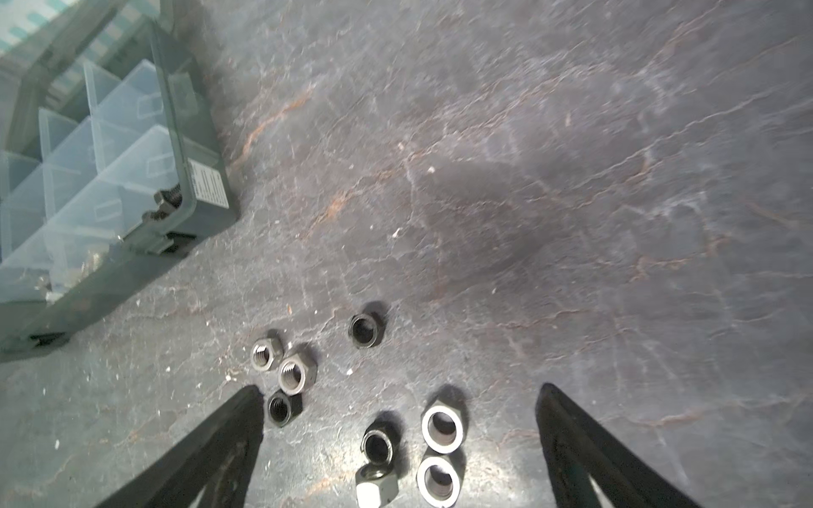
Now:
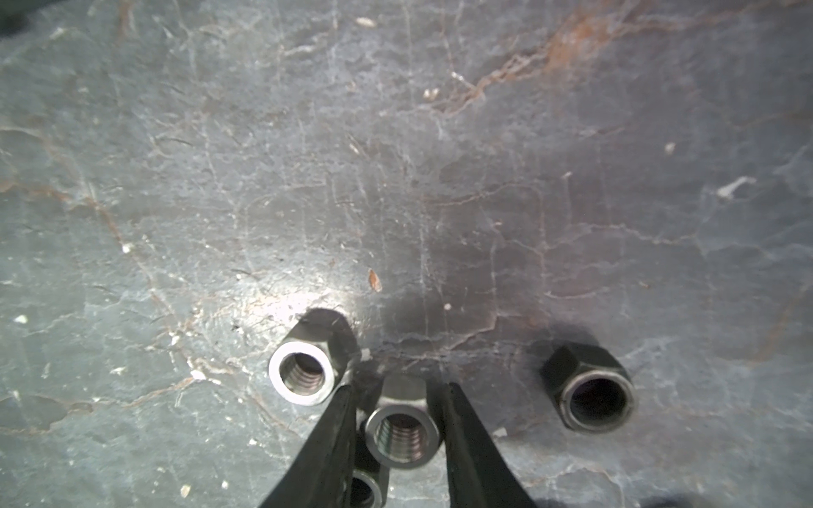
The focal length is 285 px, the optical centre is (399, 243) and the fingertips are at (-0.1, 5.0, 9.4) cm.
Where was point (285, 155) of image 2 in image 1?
[257, 270]
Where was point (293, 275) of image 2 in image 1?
[261, 316]
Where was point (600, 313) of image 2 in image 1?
[370, 296]
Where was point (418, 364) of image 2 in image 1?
[309, 344]
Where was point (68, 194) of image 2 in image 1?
[192, 307]
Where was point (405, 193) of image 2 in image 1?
[294, 271]
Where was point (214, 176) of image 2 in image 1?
[236, 285]
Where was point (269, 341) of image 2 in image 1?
[252, 350]
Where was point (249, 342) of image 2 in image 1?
[246, 353]
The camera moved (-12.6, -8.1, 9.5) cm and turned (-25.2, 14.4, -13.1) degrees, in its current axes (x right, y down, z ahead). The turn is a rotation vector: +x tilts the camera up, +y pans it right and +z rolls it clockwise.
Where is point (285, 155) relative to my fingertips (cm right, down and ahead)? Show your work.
Same point in image 1: (257, 270)
Lens distortion: small
With the camera's turn undone = (257, 270) rotated by (25.2, -14.4, 13.1) degrees = (145, 79)
Parallax in x = 145 - 285 = -140 px
Pixels from centre = 145 - 399 = -254 px
Depth = (focal length * move right - pixels from centre * move ahead) / parallax = (285 * (-12.6) - (-254) * 9.5) / (-140) = (-3591 - (-2413)) / (-140) = -1178 / (-140) = 8.4 cm
Right of the camera: about -3.4 cm
Down from the camera: about -2.4 cm
From the fingertips = (right, down, depth) - fingertips = (-3.4, -2.4, 8.4) - (-0.1, 5.0, 9.4) = (-3.3, -7.4, -1.0) cm
Between the fingers? no
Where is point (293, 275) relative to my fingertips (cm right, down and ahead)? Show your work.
Same point in image 1: (261, 316)
Lens distortion: small
With the camera's turn undone = (261, 316) rotated by (25.2, -14.4, 13.1) degrees = (155, 141)
Parallax in x = 155 - 293 = -138 px
Pixels from centre = 155 - 399 = -244 px
Depth = (focal length * move right - pixels from centre * move ahead) / parallax = (285 * (-12.6) - (-244) * 9.5) / (-138) = (-3591 - (-2318)) / (-138) = -1273 / (-138) = 9.2 cm
Right of the camera = (x - centre x) * depth / focal length = (293 - 399) * 9.2 / 285 = -3.4 cm
Down from the camera = (y - centre y) * depth / focal length = (275 - 243) * 9.2 / 285 = 1.0 cm
From the fingertips = (right, down, depth) - fingertips = (-3.4, 1.0, 9.2) - (-0.1, 5.0, 9.4) = (-3.3, -4.0, -0.2) cm
Between the fingers? no
